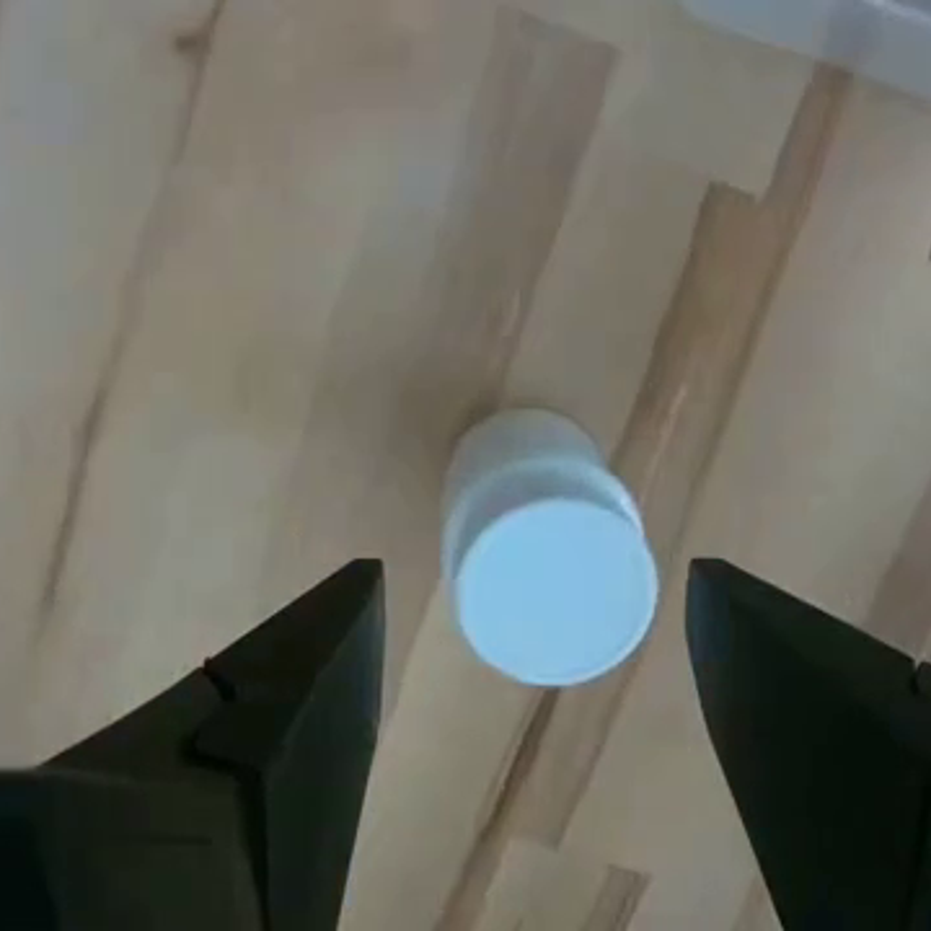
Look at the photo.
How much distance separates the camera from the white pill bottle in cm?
14.4 centimetres

